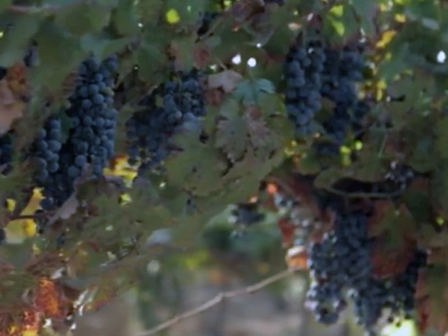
The overall length of the grape cluster located at column 80, row 135 works out to 0.14 m.
